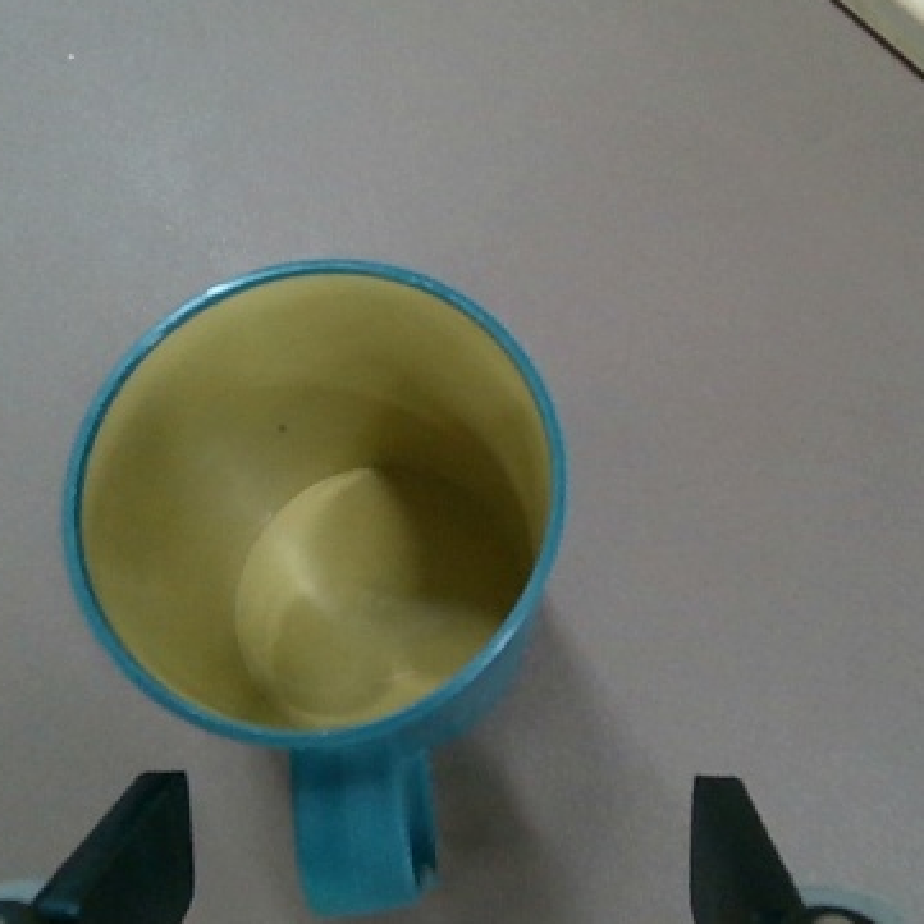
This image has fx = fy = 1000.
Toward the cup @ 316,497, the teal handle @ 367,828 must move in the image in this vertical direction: up.
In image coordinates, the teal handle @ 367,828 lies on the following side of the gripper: left.
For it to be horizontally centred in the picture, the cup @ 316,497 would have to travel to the right.
